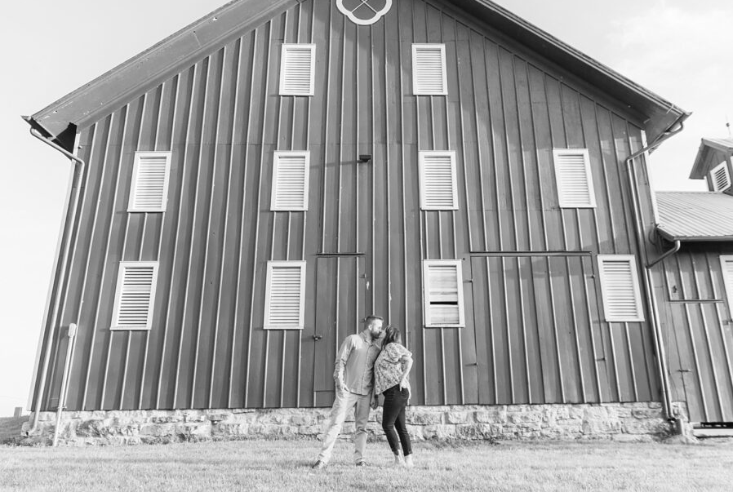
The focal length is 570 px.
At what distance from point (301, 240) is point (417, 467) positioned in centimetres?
622

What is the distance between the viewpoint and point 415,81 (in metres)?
14.0

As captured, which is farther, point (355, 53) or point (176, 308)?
point (355, 53)

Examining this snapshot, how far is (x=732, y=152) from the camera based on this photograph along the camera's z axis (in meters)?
17.3

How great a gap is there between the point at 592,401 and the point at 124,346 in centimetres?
961

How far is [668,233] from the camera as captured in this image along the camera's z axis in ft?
39.6

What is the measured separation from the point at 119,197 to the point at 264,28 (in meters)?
5.57

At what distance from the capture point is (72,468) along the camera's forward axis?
8.07m

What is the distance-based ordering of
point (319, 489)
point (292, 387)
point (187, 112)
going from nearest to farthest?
point (319, 489) < point (292, 387) < point (187, 112)

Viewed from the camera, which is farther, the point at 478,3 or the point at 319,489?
the point at 478,3

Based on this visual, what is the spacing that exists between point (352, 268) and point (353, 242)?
0.60 m

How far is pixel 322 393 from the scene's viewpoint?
11521 millimetres

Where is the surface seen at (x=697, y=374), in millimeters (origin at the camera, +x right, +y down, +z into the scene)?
(6925, 2698, 11730)

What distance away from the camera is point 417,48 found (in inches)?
566

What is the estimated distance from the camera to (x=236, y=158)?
13289mm

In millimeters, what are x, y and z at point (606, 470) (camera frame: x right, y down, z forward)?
(3356, 3143, 7898)

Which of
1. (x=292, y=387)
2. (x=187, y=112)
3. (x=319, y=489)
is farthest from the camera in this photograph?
(x=187, y=112)

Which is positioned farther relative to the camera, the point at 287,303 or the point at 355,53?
the point at 355,53

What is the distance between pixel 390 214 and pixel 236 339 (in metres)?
4.24

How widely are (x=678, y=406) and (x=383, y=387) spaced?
7.46 m

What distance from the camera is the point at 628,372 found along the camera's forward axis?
1166 cm

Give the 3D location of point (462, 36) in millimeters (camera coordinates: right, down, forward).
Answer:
(2451, -5353, 14481)

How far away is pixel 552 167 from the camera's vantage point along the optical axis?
13202 mm
